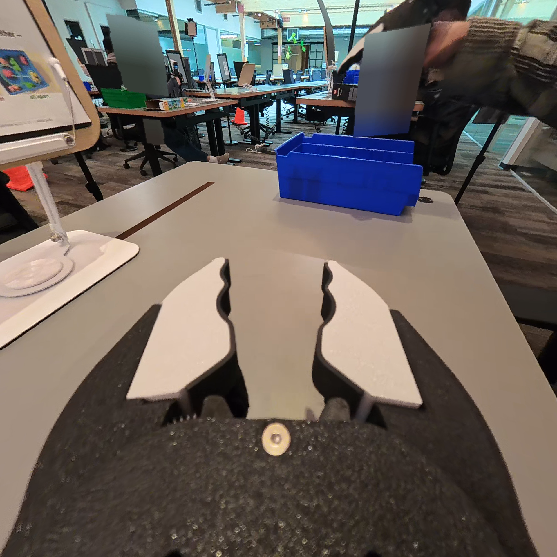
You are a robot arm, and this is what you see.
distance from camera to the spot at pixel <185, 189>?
roughly 58.2 centimetres

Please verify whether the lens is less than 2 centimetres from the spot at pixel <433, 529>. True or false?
false

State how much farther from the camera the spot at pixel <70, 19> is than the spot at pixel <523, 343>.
roughly 459.6 centimetres

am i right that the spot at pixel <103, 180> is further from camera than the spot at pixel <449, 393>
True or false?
true

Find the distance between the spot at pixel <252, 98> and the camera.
roughly 316.4 centimetres

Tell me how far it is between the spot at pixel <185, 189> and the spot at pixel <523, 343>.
roughly 66.5 centimetres

